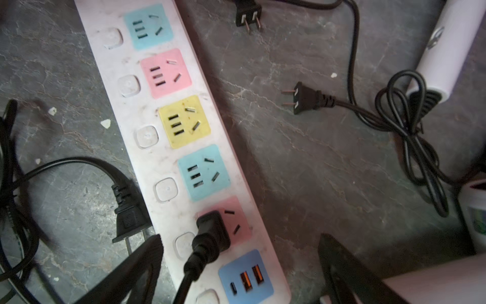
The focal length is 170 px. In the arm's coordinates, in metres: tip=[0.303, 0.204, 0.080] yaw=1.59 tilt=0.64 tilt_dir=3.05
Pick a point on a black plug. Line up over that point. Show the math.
Black plug: at (213, 231)
Where the gripper would land: (236, 227)
Gap right in the image ≈ -0.017 m
Gap up in the image ≈ 0.001 m
Image right, in the arm's axes = (cos(yaw), sin(yaw)) = (cos(1.59), sin(1.59)) = (-0.019, 1.000)
Image up, in the arm's axes = (-sin(yaw), cos(yaw)) = (-1.000, -0.019)
Move = gap right × image right + gap up × image up = -0.017 × (-0.019, 1.000) + 0.001 × (-1.000, -0.019) = (-0.001, -0.017) m
Target = tip + move = (0.303, 0.204) + (-0.001, -0.017) = (0.302, 0.187) m
Length of the move = √((-0.001)² + (-0.017)²) = 0.017 m
Already lined up (within 0.02 m)? 0.017 < 0.02, so yes
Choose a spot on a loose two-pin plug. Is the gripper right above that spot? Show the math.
Loose two-pin plug: at (305, 98)
Where the gripper would land: (236, 227)
Gap right in the image ≈ 0.067 m
Gap up in the image ≈ 0.107 m
Image right, in the arm's axes = (cos(yaw), sin(yaw)) = (cos(1.59), sin(1.59)) = (-0.019, 1.000)
Image up, in the arm's axes = (-sin(yaw), cos(yaw)) = (-1.000, -0.019)
Move = gap right × image right + gap up × image up = 0.067 × (-0.019, 1.000) + 0.107 × (-1.000, -0.019) = (-0.108, 0.065) m
Target = tip + move = (0.303, 0.204) + (-0.108, 0.065) = (0.195, 0.269) m
Length of the move = √((-0.108)² + 0.065²) = 0.126 m
Lined up (within 0.02 m)? 0.126 ≥ 0.02, so no
